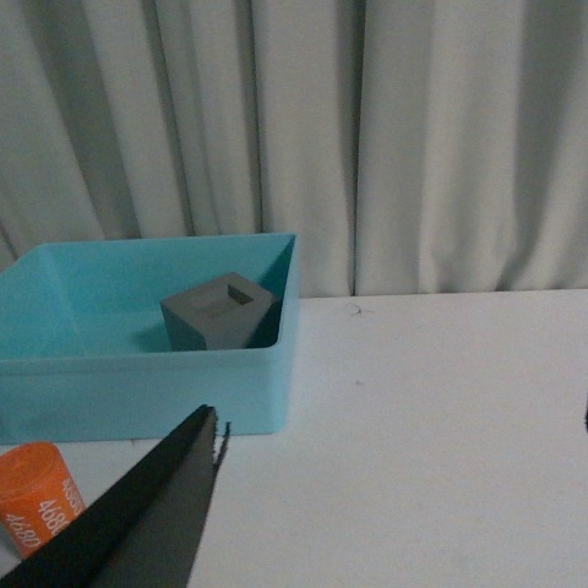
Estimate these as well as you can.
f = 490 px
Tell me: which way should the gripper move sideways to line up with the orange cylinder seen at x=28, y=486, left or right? left
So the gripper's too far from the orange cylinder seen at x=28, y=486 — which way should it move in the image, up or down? down
